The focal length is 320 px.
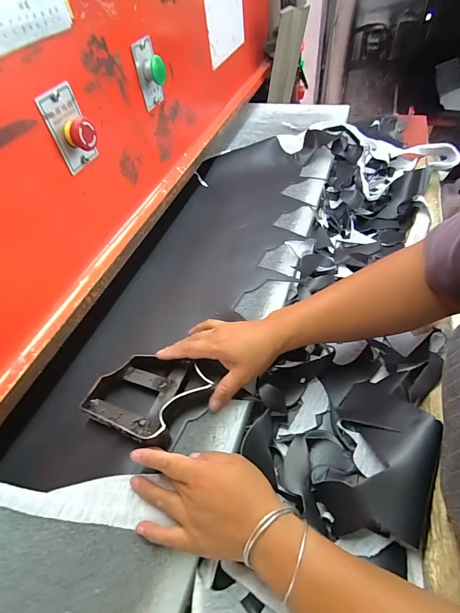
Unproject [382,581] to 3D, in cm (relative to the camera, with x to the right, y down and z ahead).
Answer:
(11.7, 21.1, 24.9)

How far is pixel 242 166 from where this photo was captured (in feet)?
2.473

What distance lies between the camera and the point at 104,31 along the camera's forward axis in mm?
427

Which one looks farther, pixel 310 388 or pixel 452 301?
pixel 310 388

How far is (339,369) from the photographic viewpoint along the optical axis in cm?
44.9

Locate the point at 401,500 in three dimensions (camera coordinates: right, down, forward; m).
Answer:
(0.160, 0.182, 0.303)

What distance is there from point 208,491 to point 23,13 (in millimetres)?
506

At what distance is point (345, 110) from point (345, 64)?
4.033 feet

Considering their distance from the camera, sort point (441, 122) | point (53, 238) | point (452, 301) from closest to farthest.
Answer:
point (452, 301)
point (53, 238)
point (441, 122)

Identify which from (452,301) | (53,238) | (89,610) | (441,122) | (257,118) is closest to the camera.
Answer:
(89,610)

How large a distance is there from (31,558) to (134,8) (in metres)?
0.700

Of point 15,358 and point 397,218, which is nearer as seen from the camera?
point 15,358

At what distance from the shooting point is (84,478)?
1.207ft

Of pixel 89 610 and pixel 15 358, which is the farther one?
pixel 15 358

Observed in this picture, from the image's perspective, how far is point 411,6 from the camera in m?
1.683

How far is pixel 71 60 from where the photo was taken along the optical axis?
0.389 m

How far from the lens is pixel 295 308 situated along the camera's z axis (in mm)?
411

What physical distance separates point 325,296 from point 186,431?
237 millimetres

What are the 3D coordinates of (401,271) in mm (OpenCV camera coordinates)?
(194, -40, 367)

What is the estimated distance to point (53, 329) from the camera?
425mm

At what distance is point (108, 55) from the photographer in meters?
0.441

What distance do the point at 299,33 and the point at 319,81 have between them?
3.632 feet

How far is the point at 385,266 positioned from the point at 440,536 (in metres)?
0.269
